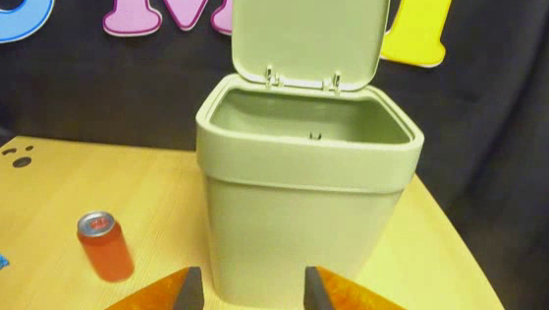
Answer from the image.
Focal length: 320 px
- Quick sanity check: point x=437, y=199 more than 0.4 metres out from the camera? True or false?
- True
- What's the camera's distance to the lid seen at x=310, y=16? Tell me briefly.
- I'd say 0.345 metres.
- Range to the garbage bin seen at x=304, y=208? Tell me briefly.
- Looks like 0.249 metres.
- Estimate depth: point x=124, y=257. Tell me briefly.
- The depth is 0.365 metres.
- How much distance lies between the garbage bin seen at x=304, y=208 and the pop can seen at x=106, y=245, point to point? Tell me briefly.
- About 0.251 metres apart.
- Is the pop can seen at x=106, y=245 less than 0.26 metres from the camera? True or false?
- False
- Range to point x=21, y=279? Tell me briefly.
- Looks like 0.327 metres.
